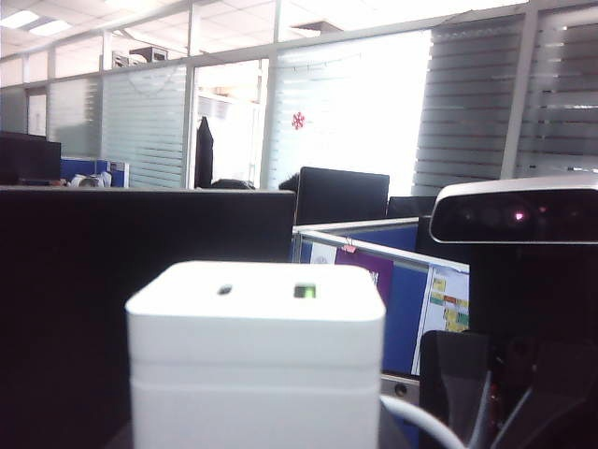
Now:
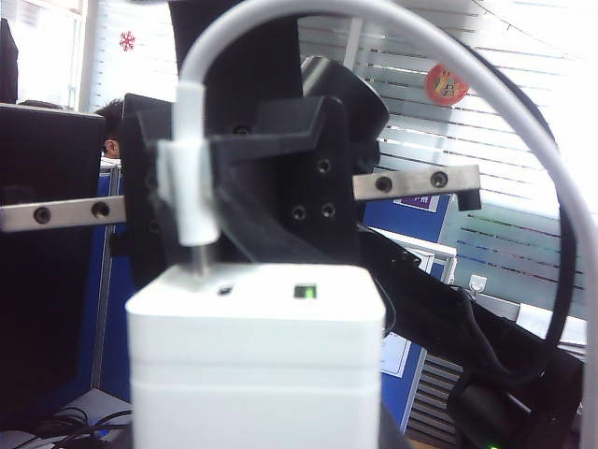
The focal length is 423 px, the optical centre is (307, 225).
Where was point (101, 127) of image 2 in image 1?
[291, 202]
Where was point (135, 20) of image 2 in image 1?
[303, 101]
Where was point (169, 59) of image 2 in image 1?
[332, 131]
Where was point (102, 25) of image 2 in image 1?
[277, 111]
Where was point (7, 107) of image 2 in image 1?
[224, 191]
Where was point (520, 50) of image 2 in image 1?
out of view
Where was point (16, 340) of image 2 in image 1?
hidden
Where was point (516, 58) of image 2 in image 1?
out of view
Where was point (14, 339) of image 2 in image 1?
hidden
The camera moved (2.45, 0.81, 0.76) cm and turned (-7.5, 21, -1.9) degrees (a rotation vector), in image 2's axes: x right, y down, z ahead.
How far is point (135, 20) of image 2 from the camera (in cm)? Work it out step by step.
Same point in image 1: (303, 101)
Lens distortion: small
Without the rotation = (303, 101) rotated by (7.5, -21, 1.9) degrees = (141, 23)
Disparity in x = 141 − 135 = 6 px, too small to triangulate
Estimated depth ≈ 202.0 cm
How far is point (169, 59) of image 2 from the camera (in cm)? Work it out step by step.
Same point in image 1: (332, 131)
Lens distortion: small
Without the rotation = (332, 131) rotated by (7.5, -21, 1.9) degrees = (175, 62)
Disparity in x = 175 − 169 = 6 px, too small to triangulate
Estimated depth ≈ 199.6 cm
